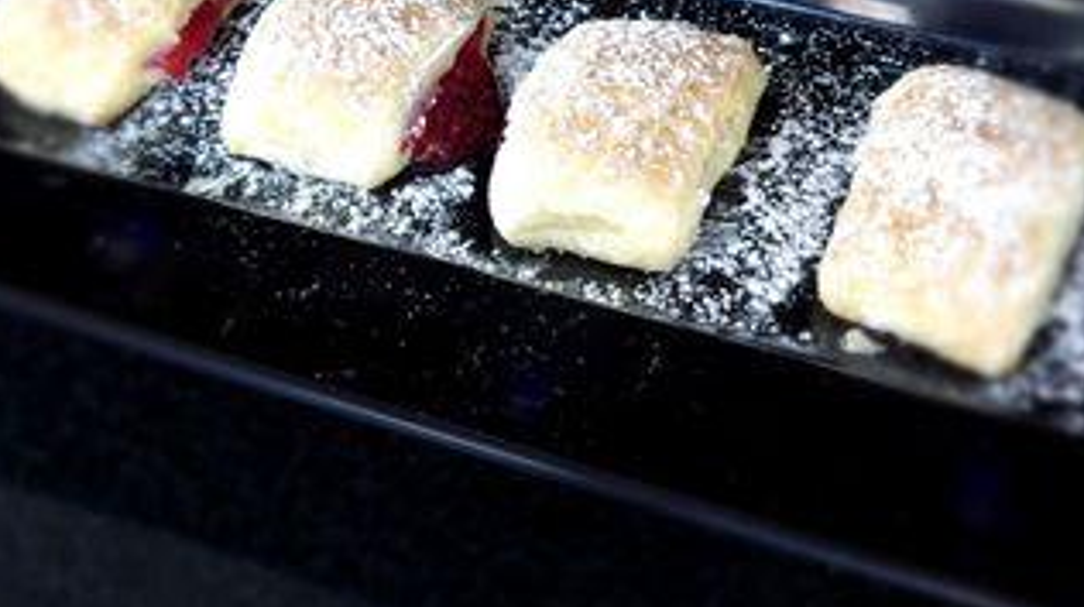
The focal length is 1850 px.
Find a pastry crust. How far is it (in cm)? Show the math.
Pixel: (962, 214)
Edge pixels: (914, 341), (1013, 84)
Span in pixels = √((1013 − 914)² + (341 − 84)²) = 275 px
True span ≈ 5.0 cm
Distance = focal length × true span ÷ span in pixels = 1850 × 5.0 ÷ 275 = 33.6 cm
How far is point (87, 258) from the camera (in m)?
0.339
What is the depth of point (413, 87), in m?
0.365
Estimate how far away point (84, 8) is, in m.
0.380
